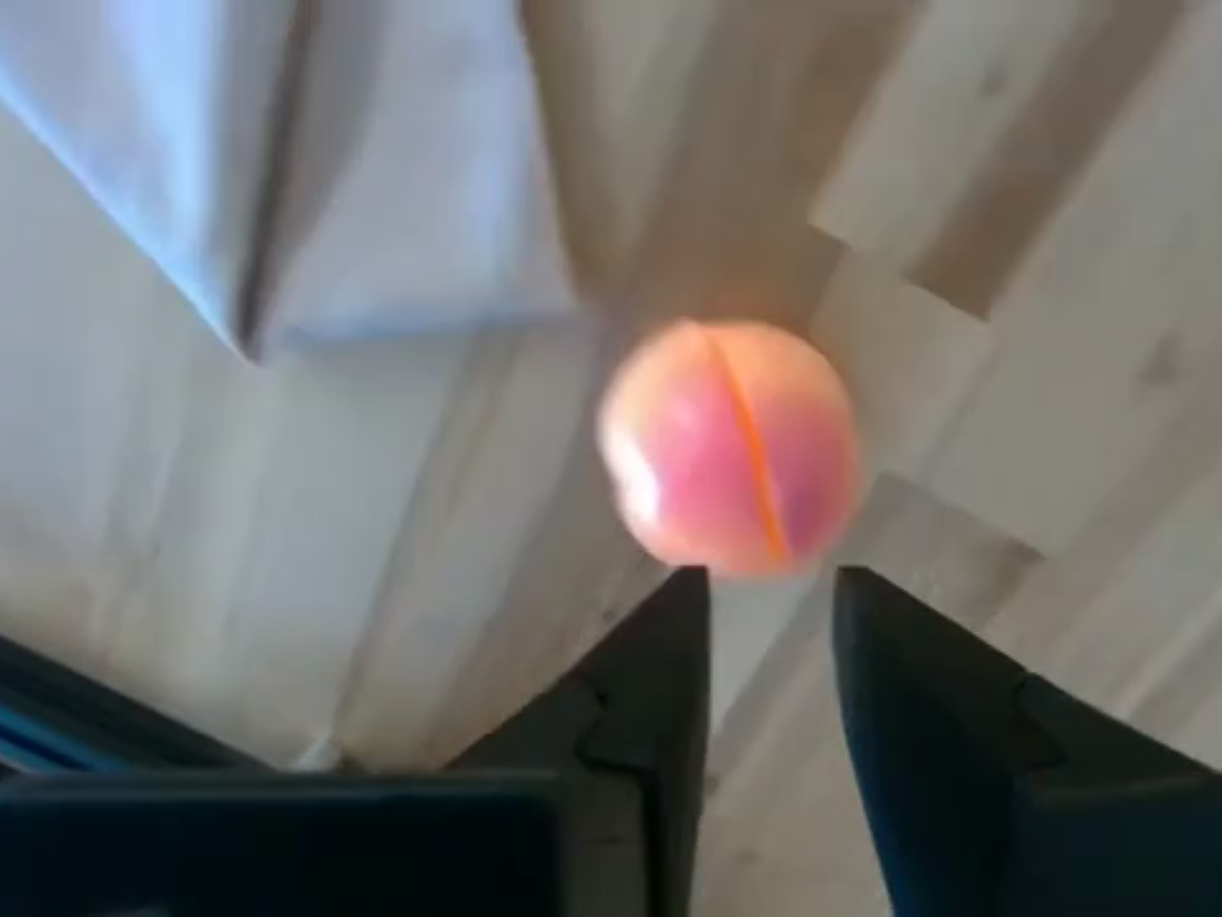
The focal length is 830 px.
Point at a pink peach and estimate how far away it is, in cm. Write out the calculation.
Pixel: (729, 477)
Endpoints: (599, 447), (859, 447)
Size in the image = 859 − 599 = 260 px
Actual size ≈ 5.3 cm
Depth = focal length × actual size ÷ size in the image = 830 × 5.3 ÷ 260 = 16.9 cm
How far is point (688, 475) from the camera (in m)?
0.157
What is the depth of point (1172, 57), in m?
0.156
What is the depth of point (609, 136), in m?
0.175
